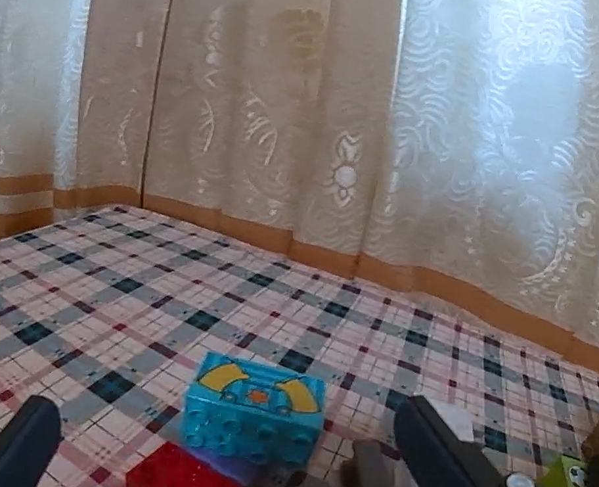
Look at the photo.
Q: Camera-to-surface at <455, 256> range? Reply in plain English.
A: It's roughly 44.4 centimeters from the lens.
Q: Where along the depth axis is the surface at <443, 144>, counting from the camera? Reply in plain English.
A: 39.7 centimeters from the camera.
Q: Say which is more distant from the camera: the surface at <379, 486> or the surface at <51, 40>. Reply in plain English.
A: Looks like the surface at <51, 40>.
Q: Estimate how far the surface at <455, 256> lies from the surface at <261, 99> in the physical scene. Reply in plain English.
A: 28.6 centimeters or so.
Q: how far the surface at <379, 486> from the surface at <188, 116>
Reply in plain English.
A: Just about 45.5 centimeters.
Q: Looking at this photo, what's the depth of the surface at <261, 99>? Reply in plain English.
A: Roughly 44.8 centimeters.
